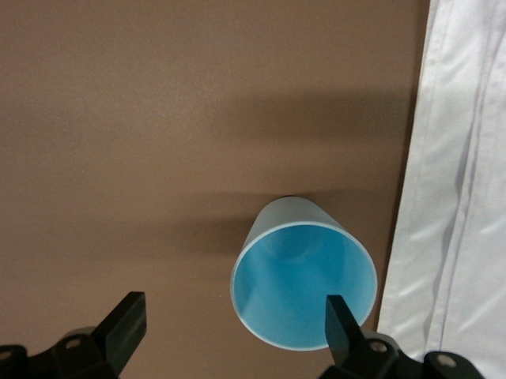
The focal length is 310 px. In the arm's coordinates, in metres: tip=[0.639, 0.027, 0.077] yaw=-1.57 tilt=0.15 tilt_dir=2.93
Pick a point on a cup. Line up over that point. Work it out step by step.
Cup: at (304, 284)
Spot straight below the gripper: (236, 306)
Gap right in the picture ≈ 0.043 m
Gap up in the picture ≈ -0.015 m, after correcting for the viewing angle (in raw pixels, the point is above the landing spot)
Picture right, in the arm's axes = (cos(yaw), sin(yaw)) = (cos(-1.57), sin(-1.57)) = (0.001, -1.000)
Picture up, in the arm's axes = (-sin(yaw), cos(yaw)) = (1.000, 0.001)
Move = gap right × picture right + gap up × picture up = 0.043 × (0.001, -1.000) + (-0.015) × (1.000, 0.001) = (-0.015, -0.043) m
Goal = tip + move = (0.639, 0.027) + (-0.015, -0.043) = (0.624, -0.016) m
Length of the move = √((-0.015)² + (-0.043)²) = 0.046 m
Lined up already (within 0.02 m)? 0.046 ≥ 0.02, so no
